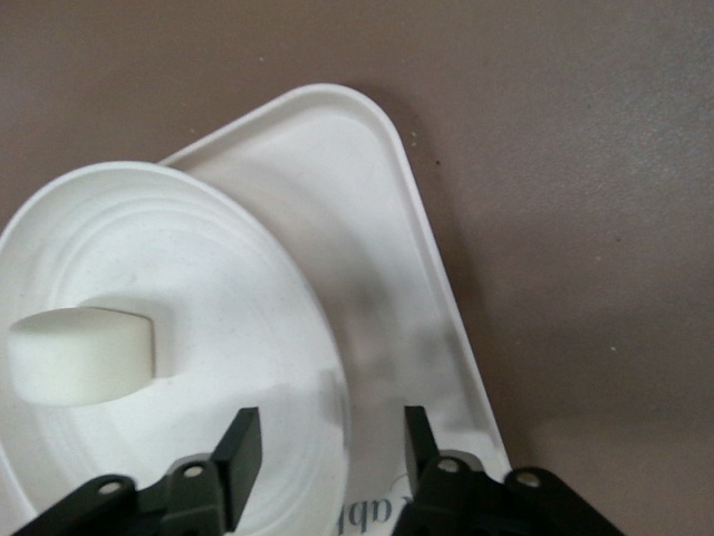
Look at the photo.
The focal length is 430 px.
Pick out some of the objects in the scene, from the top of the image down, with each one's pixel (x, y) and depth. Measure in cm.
- white rectangular tray: [322, 168]; 16.7 cm
- white round plate: [238, 325]; 18.5 cm
- white cylindrical block: [80, 355]; 17.0 cm

